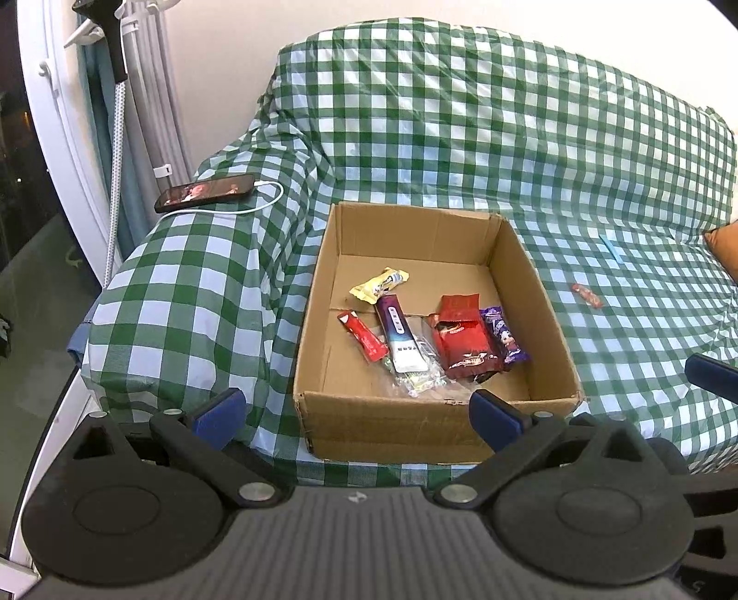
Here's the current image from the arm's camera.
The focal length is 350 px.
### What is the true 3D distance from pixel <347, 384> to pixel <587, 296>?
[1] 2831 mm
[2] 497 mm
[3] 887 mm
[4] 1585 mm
2

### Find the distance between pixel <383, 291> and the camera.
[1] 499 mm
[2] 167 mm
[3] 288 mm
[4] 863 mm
1

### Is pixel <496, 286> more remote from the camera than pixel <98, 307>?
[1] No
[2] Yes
2

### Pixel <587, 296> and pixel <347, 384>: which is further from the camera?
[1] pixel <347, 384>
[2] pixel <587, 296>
2

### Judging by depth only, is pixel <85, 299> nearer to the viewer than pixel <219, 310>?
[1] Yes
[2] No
2

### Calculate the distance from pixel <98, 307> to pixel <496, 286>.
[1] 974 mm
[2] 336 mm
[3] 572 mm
3

